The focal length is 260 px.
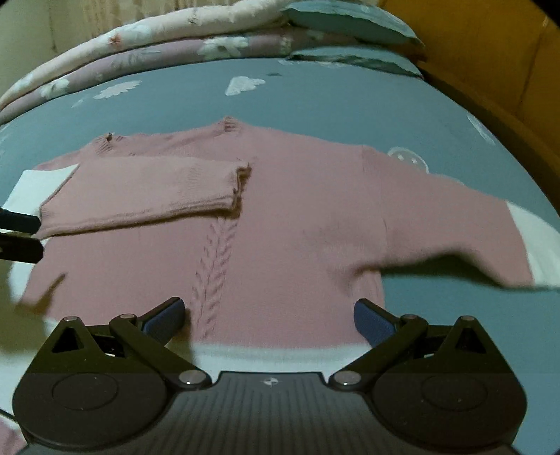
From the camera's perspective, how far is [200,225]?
202 mm

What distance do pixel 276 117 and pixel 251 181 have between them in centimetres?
20.2

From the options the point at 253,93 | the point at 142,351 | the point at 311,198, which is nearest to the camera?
the point at 142,351

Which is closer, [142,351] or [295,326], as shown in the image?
[142,351]

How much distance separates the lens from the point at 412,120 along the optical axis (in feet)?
1.371

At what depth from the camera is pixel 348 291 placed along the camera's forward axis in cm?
16.1

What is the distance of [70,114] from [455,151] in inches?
35.43

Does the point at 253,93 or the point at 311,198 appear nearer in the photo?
the point at 311,198

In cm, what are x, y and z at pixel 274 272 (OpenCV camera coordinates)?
(-0.4, 2.9, 17.2)

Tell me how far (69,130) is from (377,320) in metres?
0.666

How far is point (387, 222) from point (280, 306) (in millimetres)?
111

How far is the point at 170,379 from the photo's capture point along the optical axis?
0.171 feet

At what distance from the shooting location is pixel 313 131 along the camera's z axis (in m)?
0.361

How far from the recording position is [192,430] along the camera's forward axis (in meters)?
0.036

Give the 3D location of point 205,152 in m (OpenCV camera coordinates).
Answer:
(-0.082, -0.084, 0.280)

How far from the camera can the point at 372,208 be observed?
0.213 m

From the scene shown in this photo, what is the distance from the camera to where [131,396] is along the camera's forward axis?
0.135 feet
